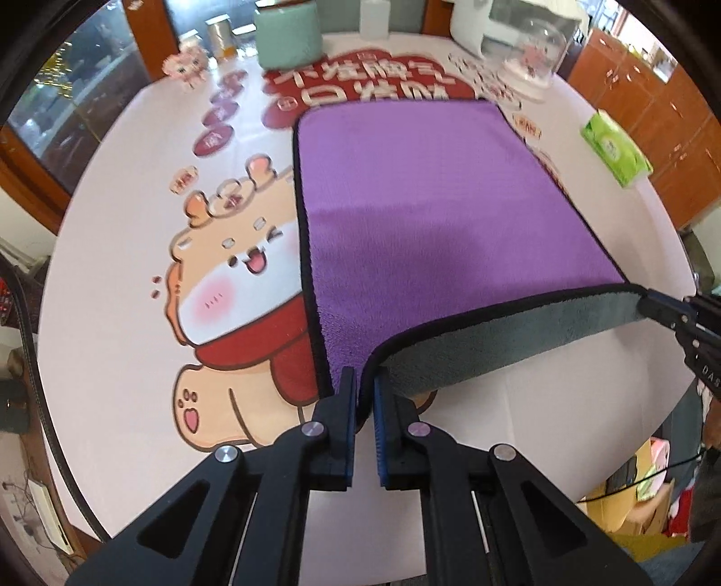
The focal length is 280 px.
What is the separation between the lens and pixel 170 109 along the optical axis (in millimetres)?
302

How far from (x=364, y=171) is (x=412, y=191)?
49mm

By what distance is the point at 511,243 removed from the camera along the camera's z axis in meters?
0.222

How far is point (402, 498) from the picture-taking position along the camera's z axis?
163mm

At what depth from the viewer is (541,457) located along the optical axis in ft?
0.556

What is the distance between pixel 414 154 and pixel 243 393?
0.268 metres

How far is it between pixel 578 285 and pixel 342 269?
23.2 cm

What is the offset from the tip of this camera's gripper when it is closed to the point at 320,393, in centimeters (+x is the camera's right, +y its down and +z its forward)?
(-2.6, 2.5, 5.2)

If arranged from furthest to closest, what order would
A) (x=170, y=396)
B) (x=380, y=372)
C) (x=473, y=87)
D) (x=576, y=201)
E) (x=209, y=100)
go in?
(x=473, y=87) > (x=209, y=100) > (x=576, y=201) > (x=170, y=396) > (x=380, y=372)

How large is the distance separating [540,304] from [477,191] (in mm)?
145

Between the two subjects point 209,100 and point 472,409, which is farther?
point 209,100

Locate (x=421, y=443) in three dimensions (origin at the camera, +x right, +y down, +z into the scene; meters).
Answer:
(0.018, 0.038, 0.069)

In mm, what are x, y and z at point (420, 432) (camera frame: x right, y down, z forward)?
(18, 37, 74)

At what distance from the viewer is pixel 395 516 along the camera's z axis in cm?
15.8

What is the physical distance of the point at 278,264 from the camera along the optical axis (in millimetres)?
213

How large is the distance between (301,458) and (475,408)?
162 mm

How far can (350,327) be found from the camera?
195 millimetres

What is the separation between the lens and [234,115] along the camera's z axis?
281mm

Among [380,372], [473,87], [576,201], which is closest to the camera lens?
[380,372]

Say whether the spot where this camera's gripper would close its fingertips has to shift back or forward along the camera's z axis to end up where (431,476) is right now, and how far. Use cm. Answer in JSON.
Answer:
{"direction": "back", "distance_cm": 7.4}

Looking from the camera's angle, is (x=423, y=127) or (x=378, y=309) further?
(x=423, y=127)

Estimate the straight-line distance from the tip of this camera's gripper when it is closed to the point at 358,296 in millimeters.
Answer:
83

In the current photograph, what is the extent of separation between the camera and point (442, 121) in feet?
0.893

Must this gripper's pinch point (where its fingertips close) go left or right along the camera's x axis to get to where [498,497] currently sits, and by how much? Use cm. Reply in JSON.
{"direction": "right", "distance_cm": 3.5}

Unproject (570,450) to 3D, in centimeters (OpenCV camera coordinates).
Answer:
(19.1, 13.1, 17.0)

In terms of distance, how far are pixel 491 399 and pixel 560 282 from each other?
133mm

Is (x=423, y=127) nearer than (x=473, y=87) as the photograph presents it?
Yes
